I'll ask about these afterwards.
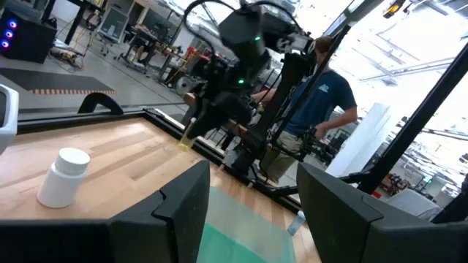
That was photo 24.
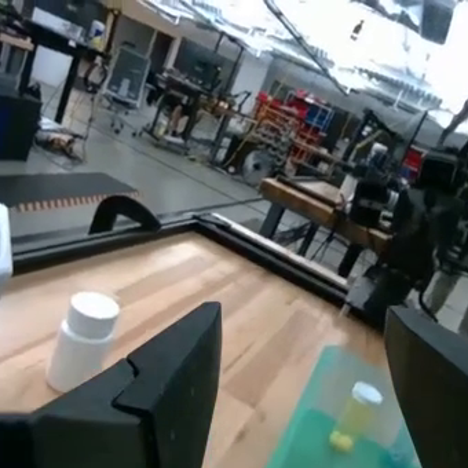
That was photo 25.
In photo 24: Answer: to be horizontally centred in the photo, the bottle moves right.
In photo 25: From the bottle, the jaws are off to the left as seen in the photo.
